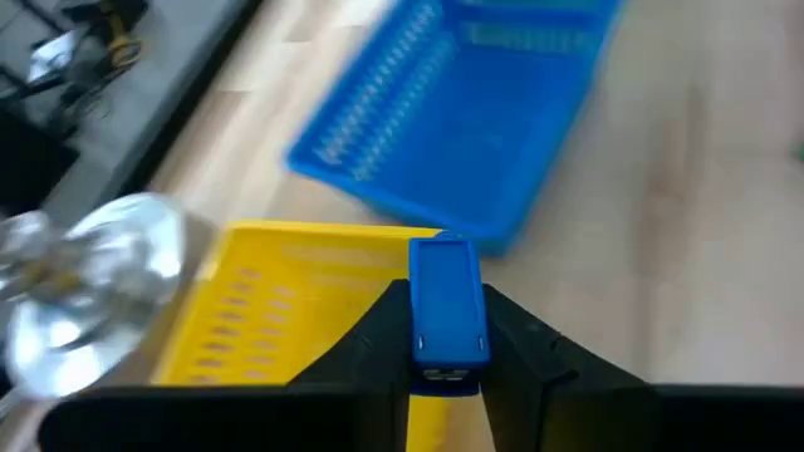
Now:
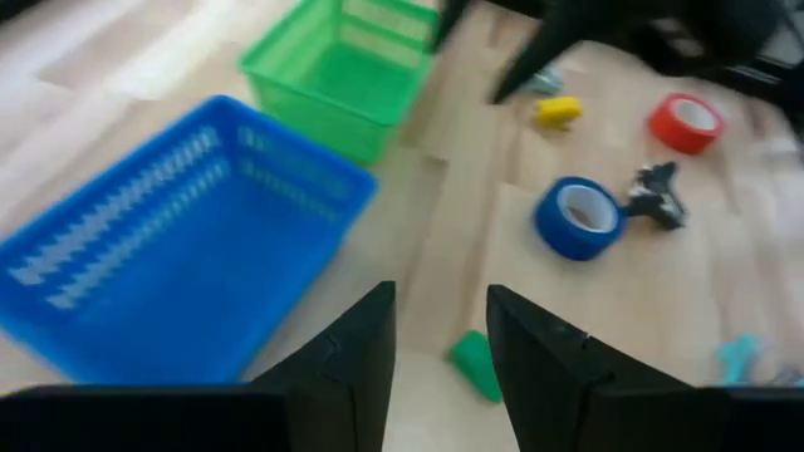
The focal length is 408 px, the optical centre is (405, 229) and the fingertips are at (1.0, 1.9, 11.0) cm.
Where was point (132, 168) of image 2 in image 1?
[368, 58]
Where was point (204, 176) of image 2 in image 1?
[433, 53]
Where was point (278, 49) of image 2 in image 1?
out of view
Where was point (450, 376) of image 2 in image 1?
out of view
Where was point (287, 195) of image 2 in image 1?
[521, 47]
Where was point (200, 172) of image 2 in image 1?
[428, 51]
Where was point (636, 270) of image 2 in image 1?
out of view
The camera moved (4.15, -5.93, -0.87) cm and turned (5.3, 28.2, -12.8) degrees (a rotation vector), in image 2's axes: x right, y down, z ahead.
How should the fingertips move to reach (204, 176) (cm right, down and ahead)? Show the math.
Match in image 1: (433, 53)
Lens distortion: small
Corrected for the turn = (433, 53) rotated by (-5.3, -28.2, 12.8) degrees = (263, 74)
Shift in y = 74 − 176 = -102 px
Pixels from centre = 74 − 229 = -155 px
Depth = (focal length × move down − pixels from centre × move ahead) ÷ shift = (408 × (-5.93) − (-155) × (-0.87)) ÷ (-102) = (-2419.44 − 134.85) ÷ (-102) = -2554.29 ÷ (-102) = 25.0 cm
Right of the camera = (x − centre x) × depth ÷ focal length = (204 − 405) × 25.0 ÷ 408 = -12.3 cm
Down from the camera = (y − centre y) × depth ÷ focal length = (176 − 229) × 25.0 ÷ 408 = -3.2 cm
From the fingertips = (right, down, depth) − fingertips = (-12.3, -3.2, 25.0) − (1.0, 1.9, 11.0) = (-13.3, -5.1, 14.0) cm
Between the fingers? no
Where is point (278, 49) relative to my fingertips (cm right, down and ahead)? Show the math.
Match in image 1: out of view, so can't triangulate
Estimated depth ≈ 29.4 cm
Right of the camera = (x − centre x) × depth ÷ focal length = (278 − 405) × 29.4 ÷ 408 = -9.2 cm
Down from the camera = (y − centre y) × depth ÷ focal length = (49 − 229) × 29.4 ÷ 408 = -13.0 cm
From the fingertips = (right, down, depth) − fingertips = (-9.2, -13.0, 29.4) − (1.0, 1.9, 11.0) = (-10.2, -14.9, 18.4) cm
Between the fingers? no
